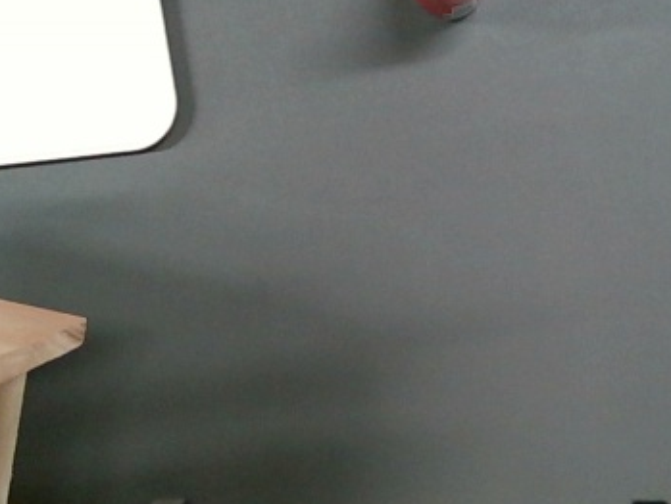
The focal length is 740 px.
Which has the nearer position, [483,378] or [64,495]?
[483,378]

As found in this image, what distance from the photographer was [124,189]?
567 millimetres

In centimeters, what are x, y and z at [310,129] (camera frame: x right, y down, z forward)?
(-1.6, -8.8, 54.3)

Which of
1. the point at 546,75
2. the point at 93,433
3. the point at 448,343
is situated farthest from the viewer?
the point at 93,433

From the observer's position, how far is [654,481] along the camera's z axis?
1.813 feet

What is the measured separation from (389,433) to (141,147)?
0.281 metres

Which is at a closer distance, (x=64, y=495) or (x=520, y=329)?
(x=520, y=329)

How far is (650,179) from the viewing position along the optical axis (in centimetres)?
51.8

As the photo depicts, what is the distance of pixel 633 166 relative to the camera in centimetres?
51.8

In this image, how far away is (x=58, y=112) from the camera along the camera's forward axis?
56.3 centimetres

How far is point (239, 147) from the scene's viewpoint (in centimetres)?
55.2

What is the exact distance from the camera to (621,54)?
0.507m

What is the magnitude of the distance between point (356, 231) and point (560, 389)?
197mm

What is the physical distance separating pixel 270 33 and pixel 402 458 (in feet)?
1.089

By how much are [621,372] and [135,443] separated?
0.379 m

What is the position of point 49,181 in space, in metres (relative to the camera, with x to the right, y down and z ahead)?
(-0.204, -0.051, 0.573)

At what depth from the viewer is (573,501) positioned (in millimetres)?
563

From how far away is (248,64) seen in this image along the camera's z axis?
1.777 ft

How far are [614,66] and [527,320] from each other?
0.196 m

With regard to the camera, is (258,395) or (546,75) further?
(258,395)

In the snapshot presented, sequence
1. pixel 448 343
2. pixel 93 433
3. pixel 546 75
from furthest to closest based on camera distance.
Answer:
pixel 93 433
pixel 448 343
pixel 546 75

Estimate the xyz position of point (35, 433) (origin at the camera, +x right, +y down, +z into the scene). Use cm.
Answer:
(-22.7, 14.0, 60.7)

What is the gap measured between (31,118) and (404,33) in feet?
0.894
